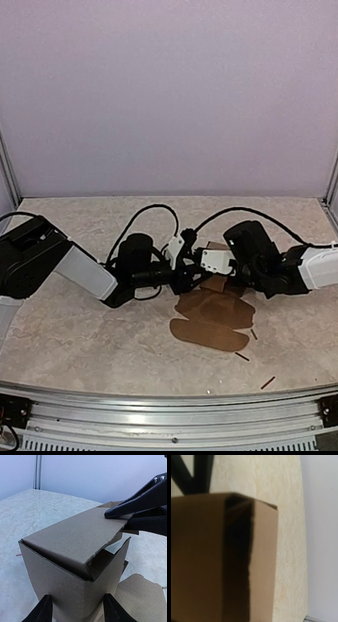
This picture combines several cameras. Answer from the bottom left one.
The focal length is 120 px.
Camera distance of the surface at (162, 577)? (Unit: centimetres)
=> About 20.8 cm
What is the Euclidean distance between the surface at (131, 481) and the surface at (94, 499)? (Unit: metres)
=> About 0.192 m
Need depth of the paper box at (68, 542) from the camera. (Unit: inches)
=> About 2.9 in
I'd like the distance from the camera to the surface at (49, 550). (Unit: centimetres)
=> About 6.7 cm
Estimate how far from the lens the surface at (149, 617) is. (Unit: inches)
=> About 5.5 in
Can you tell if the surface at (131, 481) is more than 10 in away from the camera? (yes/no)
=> Yes
